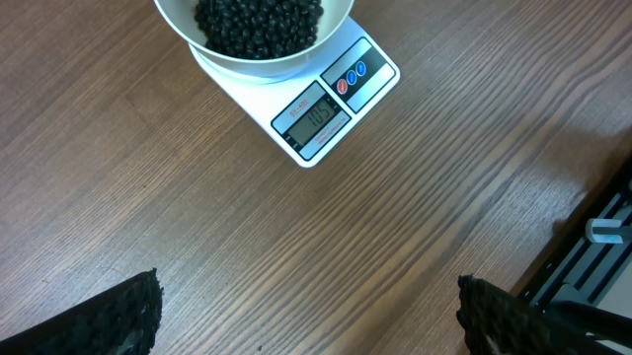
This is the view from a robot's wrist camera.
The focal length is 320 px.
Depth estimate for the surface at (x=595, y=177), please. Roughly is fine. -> 15 in.
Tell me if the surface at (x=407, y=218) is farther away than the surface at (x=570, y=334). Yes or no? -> Yes.
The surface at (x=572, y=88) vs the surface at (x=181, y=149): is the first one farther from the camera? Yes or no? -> Yes.
